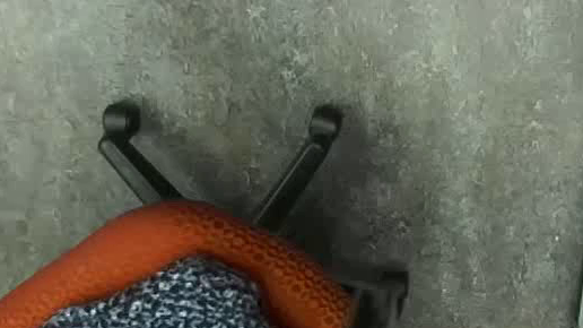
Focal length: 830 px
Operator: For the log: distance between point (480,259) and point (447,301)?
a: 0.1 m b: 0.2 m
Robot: a
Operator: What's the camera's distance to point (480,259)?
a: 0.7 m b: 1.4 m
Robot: b
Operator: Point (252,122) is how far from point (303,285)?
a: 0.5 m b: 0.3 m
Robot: a
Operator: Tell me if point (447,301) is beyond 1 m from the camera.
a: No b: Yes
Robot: b
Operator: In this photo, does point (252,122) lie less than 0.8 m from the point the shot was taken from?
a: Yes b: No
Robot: b
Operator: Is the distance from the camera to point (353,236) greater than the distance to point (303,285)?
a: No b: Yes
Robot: b
